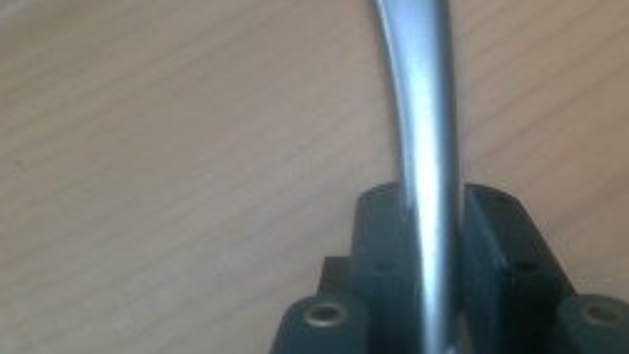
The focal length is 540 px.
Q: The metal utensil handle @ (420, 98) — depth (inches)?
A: 4.0 inches
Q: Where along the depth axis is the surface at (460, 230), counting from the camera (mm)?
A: 93 millimetres
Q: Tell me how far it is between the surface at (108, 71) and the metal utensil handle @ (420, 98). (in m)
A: 0.070 metres
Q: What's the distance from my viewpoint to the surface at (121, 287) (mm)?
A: 114 millimetres
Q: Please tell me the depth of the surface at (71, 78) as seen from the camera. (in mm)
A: 126 millimetres
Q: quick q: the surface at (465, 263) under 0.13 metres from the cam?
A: yes
